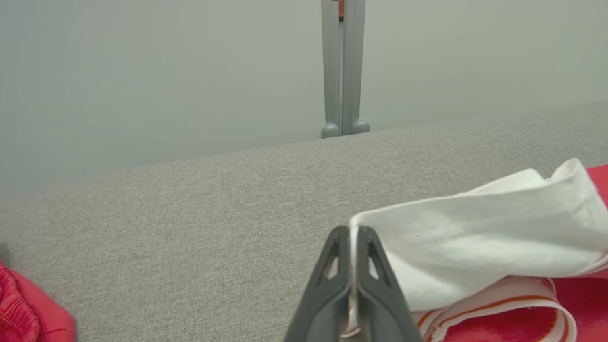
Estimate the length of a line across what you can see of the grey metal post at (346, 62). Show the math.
Real span ~ 7.7 cm
Endpoints: (323, 62), (362, 62)
Span in pixels = 362 - 323 = 39 px
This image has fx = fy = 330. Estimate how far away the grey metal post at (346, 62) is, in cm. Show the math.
Depth = focal length * real span / span in pixels = 330 * 7.7 / 39 = 65.2 cm
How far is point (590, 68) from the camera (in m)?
0.809
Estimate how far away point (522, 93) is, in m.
0.800
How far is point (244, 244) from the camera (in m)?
0.265
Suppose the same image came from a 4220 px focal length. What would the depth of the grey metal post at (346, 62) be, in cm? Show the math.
Depth = focal length * real span / span in pixels = 4220 * 7.7 / 39 = 833.2 cm
